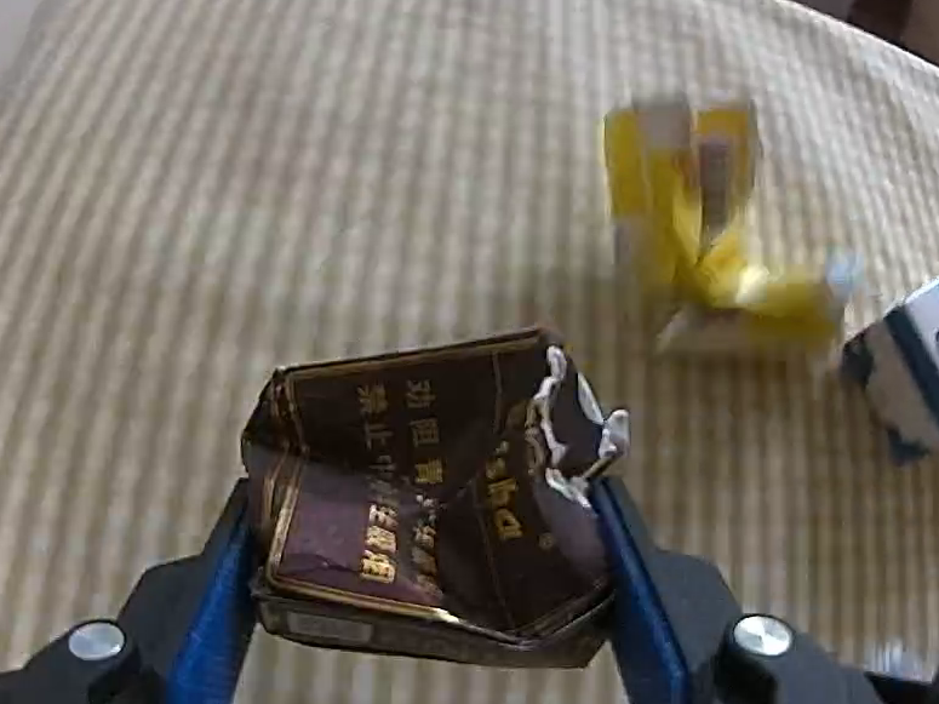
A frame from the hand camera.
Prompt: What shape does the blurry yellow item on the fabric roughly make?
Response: An irregular, crumpled shape

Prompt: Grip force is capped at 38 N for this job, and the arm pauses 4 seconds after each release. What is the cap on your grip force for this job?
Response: 38 N

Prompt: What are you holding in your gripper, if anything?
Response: I'm holding a crumpled dark brown pack with gold lettering.

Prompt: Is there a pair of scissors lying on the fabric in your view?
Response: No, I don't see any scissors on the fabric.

Prompt: How wide do my fingers need to spread to hold the crumpled dark brown cigarette pack located at (427, 505) in centimetres?
Response: Side to side, the width of the crumpled dark brown cigarette pack located at (427, 505) is about 4.9 cm.

